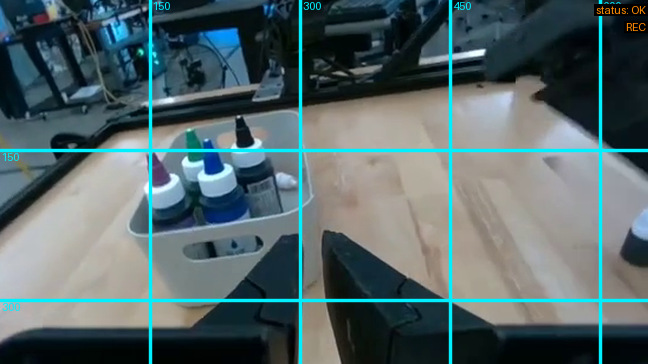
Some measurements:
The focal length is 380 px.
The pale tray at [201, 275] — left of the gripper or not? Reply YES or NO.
YES

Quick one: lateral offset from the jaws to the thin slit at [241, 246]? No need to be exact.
Left 34 mm

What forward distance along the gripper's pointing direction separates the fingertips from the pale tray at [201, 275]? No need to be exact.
146 mm

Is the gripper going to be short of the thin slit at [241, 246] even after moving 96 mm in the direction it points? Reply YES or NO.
YES

